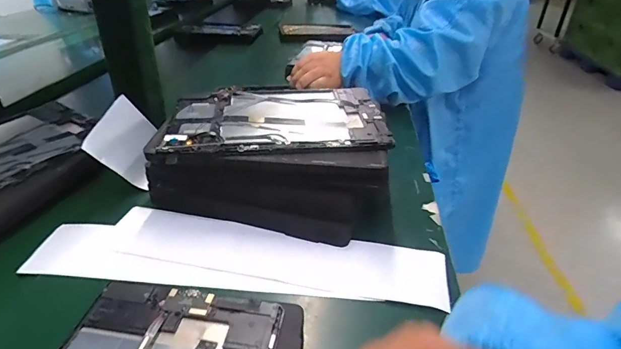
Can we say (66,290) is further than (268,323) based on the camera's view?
Yes

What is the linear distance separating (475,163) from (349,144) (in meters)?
0.566

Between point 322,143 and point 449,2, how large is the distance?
1.412 feet

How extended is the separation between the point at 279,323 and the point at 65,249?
246 millimetres

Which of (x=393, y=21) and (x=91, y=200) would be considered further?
(x=393, y=21)

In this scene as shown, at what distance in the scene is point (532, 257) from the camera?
5.050 feet

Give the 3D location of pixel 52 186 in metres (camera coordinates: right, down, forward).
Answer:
(-0.301, 0.014, 0.449)

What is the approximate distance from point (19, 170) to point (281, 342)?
0.381 meters

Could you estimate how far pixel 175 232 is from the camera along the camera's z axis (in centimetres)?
41.8

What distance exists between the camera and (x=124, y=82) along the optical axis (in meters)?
0.444

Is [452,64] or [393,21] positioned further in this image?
[393,21]

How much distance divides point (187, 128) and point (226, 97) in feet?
0.285

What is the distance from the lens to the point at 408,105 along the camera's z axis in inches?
29.61

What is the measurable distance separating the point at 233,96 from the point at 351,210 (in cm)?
21.3

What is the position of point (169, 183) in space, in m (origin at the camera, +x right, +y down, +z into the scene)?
(-0.161, 0.011, 0.442)

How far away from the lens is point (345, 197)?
0.408m

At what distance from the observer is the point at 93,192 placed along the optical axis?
1.514 feet

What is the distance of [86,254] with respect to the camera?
0.388 meters

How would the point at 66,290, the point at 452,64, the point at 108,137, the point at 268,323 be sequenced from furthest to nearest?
the point at 452,64 → the point at 108,137 → the point at 66,290 → the point at 268,323

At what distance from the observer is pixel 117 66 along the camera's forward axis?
17.20 inches

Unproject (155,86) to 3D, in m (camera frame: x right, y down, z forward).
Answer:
(-0.188, -0.106, 0.469)

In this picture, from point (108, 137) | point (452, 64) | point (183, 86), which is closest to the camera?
point (108, 137)

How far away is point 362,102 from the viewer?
481 mm
